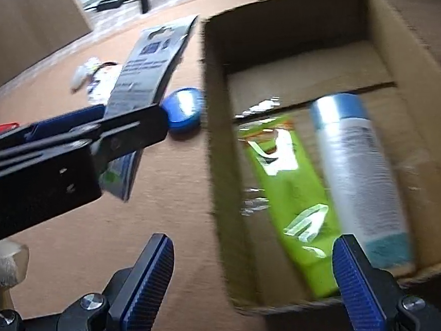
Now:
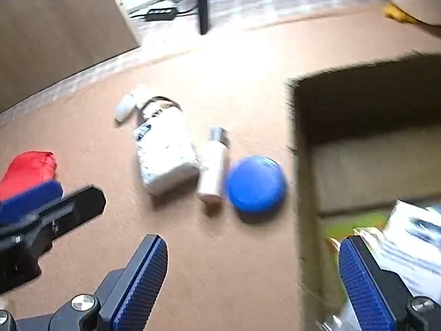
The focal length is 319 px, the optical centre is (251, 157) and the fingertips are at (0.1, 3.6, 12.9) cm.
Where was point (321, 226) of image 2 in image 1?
[237, 131]
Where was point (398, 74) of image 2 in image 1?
[292, 7]
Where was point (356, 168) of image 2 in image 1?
[265, 84]
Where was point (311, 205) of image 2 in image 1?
[227, 116]
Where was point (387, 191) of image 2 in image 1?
[292, 97]
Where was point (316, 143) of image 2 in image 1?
[231, 72]
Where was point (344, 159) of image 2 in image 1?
[254, 80]
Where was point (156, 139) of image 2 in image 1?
[104, 90]
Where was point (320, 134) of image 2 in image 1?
[235, 65]
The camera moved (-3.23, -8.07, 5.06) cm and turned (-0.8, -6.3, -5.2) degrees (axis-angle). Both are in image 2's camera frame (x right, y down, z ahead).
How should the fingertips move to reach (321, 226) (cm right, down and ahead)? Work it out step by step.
Same point in image 1: (237, 131)
Lens distortion: small
With the camera's turn undone = (237, 131) rotated by (0.8, 6.3, 5.2) degrees = (275, 127)
Parallax in y = 127 - 226 = -99 px
Pixels from centre = 127 - 157 = -30 px
Depth = (focal length · move down - pixels from centre · move ahead) / parallax = (319 · (-8.07) - (-30) · 5.06) / (-99) = (-2574.33 - (-151.8)) / (-99) = -2422.53 / (-99) = 24.5 cm
Right of the camera ≈ 5.6 cm
Down from the camera ≈ 5.5 cm
From the fingertips = (right, down, depth) - fingertips = (5.6, 5.5, 24.5) - (0.1, 3.6, 12.9) = (5.5, 1.9, 11.6) cm
Is that point where the fingertips would close? no
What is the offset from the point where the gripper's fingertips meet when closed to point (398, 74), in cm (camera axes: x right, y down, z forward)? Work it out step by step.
Same point in image 1: (292, 7)
Lens distortion: too large to triangulate
Depth by eye ≈ 22.8 cm
Right of the camera ≈ 11.7 cm
Down from the camera ≈ -6.5 cm
From the fingertips = (right, down, depth) - fingertips = (11.7, -6.5, 22.8) - (0.1, 3.6, 12.9) = (11.6, -10.1, 9.9) cm
Is that point where the fingertips would close? no
